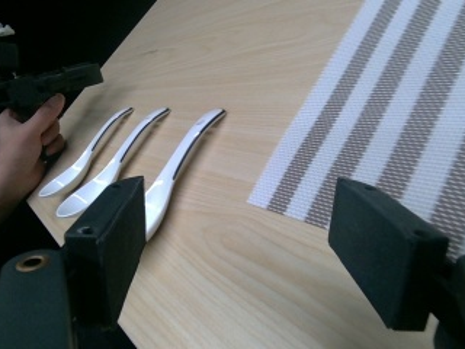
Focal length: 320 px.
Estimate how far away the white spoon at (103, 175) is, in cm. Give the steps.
Actual span ≈ 12.9 cm
Edge pixels: (63, 216), (168, 109)
Span in pixels = √((168 - 63)² + (216 - 109)²) = 150 px
Distance = focal length × actual span / span in pixels = 320 × 12.9 / 150 = 27.5 cm
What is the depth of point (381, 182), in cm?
13.2
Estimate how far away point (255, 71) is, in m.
0.244
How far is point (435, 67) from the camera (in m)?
0.148
